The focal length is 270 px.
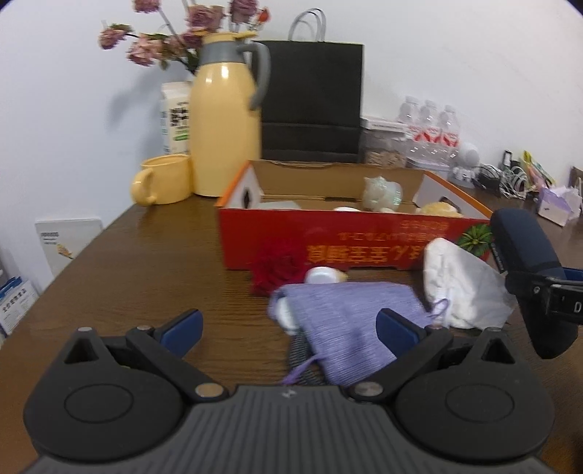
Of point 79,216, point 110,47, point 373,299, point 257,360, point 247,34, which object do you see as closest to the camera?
point 257,360

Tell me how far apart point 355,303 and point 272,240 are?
0.105m

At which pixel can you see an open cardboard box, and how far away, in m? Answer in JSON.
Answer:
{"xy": [328, 237], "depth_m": 0.265}

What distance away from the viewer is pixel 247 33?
370 mm

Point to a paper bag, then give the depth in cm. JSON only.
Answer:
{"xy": [313, 102], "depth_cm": 54.7}

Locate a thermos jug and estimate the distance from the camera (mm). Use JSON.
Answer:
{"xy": [226, 123], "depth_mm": 431}

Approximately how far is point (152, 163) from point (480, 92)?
927mm

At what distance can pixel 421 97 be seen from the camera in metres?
0.622

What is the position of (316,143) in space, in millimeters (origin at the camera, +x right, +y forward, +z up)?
(61, 587, 227)

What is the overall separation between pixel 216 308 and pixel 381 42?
743mm

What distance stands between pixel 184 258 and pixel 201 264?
29 millimetres

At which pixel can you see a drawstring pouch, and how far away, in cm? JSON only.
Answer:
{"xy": [349, 321], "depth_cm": 18.9}

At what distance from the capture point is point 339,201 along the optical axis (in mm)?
474

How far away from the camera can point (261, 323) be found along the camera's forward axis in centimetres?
22.2

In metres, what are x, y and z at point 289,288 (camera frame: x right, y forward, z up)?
(-0.001, 0.210, -0.035)

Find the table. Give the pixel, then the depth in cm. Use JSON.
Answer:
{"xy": [145, 276], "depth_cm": 27.2}

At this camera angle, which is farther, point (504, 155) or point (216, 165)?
point (504, 155)

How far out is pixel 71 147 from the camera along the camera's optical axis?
66.1 cm

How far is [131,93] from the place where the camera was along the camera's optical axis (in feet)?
1.987

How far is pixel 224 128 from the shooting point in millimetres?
434

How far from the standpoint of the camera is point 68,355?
0.202 ft

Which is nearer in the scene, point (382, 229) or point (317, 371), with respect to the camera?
point (317, 371)
